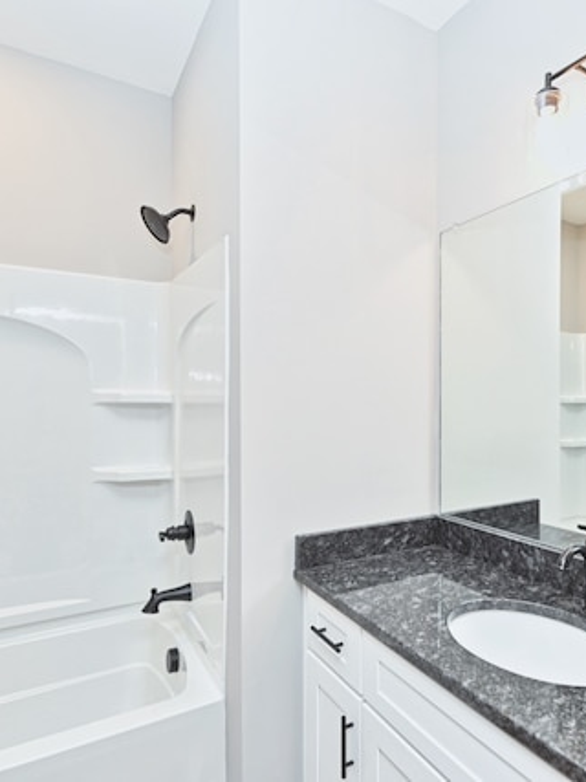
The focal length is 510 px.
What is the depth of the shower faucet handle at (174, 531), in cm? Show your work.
Endpoints: (189, 510), (189, 554)
Physical size ~ 16.4 cm
Size in pixels = 554 - 510 = 44 px
Distance from the camera = focal length * physical size / size in pixels = 510 * 16.4 / 44 = 190.1 cm
